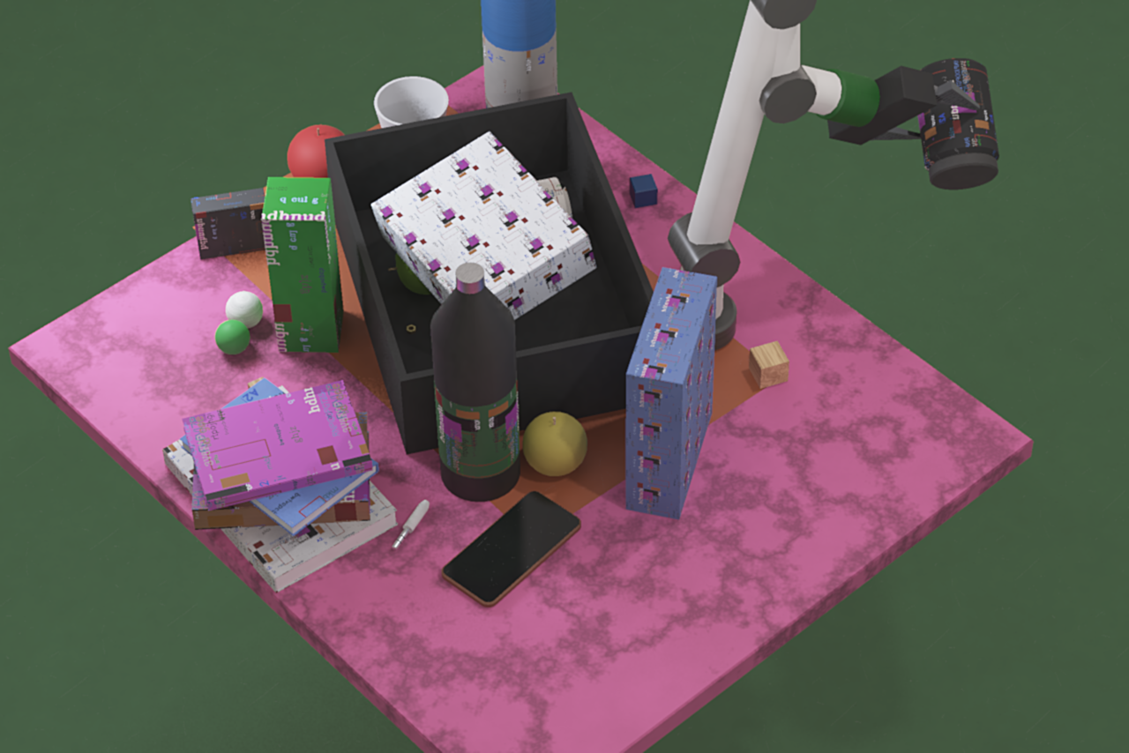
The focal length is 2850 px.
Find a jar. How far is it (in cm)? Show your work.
Position in the image: (960, 130)
Opposite edges: (947, 59), (966, 188)
Size in pixels = √((966 - 947)² + (188 - 59)²) = 130 px
Actual size ≈ 14.5 cm
Distance from the camera = focal length × actual size / size in pixels = 2850 × 14.5 / 130 = 317.9 cm
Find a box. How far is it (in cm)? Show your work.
Position in the image: (303, 264)
Opposite edges: (268, 268), (337, 261)
Size in pixels = √((337 - 268)² + (268 - 261)²) = 69 px
Actual size ≈ 7.7 cm
Distance from the camera = focal length × actual size / size in pixels = 2850 × 7.7 / 69 = 318.0 cm
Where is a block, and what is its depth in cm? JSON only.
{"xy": [768, 364], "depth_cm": 318.9}
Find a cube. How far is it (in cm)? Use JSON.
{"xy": [643, 190], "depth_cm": 339.2}
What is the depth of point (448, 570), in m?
3.03
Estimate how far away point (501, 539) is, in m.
3.06
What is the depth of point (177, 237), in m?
4.56
